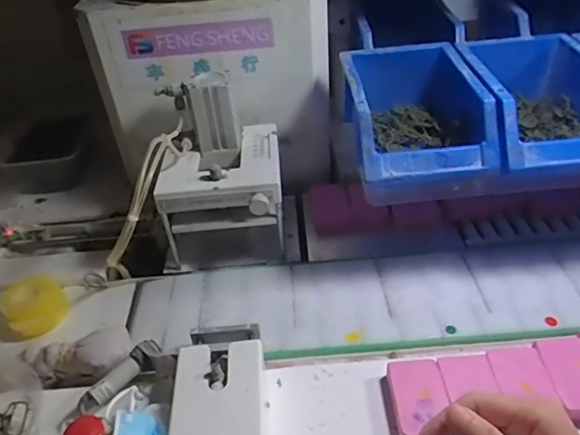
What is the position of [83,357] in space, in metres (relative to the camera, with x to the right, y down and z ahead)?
(-0.189, 0.128, 0.455)

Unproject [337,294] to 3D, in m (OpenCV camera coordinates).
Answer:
(0.049, 0.080, 0.515)

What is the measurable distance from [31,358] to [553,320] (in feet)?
1.629

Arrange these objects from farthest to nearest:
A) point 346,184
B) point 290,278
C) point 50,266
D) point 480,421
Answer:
1. point 346,184
2. point 50,266
3. point 290,278
4. point 480,421

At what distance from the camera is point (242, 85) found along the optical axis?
0.598m

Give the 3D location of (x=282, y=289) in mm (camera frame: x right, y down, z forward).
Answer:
(-7, 76, 525)

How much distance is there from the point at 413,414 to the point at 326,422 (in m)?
0.073

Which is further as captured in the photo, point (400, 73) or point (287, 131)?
point (287, 131)

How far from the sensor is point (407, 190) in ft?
1.525

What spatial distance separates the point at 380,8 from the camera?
2.384ft

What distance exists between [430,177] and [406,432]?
214 mm

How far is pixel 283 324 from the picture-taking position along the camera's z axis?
0.495m

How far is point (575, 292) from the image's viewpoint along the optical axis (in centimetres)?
49.8

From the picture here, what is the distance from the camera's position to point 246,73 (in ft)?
1.904

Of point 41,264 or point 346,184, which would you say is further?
point 346,184

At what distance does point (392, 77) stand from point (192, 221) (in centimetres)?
27.8

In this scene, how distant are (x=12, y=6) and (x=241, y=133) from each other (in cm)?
55.2

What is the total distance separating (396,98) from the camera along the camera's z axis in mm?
576

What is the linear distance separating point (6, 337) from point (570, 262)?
1.976 ft

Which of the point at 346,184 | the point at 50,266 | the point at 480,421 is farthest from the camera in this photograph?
the point at 346,184

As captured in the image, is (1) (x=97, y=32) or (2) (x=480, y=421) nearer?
(2) (x=480, y=421)

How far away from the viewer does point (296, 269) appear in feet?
1.806

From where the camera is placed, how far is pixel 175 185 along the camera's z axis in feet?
1.691
